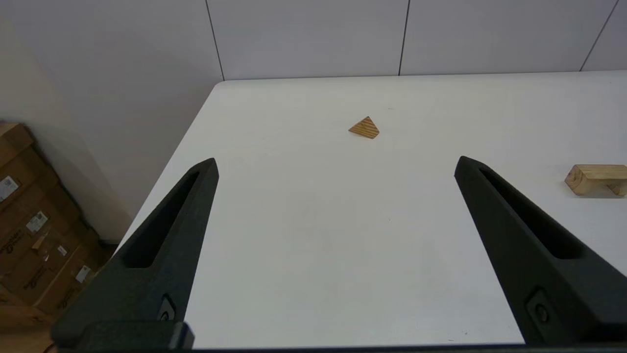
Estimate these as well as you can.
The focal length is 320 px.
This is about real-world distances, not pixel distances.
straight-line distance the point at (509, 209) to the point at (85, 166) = 47 in
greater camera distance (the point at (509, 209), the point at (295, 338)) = The point at (295, 338)
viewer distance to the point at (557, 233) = 3 in
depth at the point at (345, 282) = 13 in
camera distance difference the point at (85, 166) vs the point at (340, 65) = 11 in
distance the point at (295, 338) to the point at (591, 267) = 10 in
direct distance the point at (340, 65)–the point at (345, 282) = 21 in
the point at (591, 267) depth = 3 in
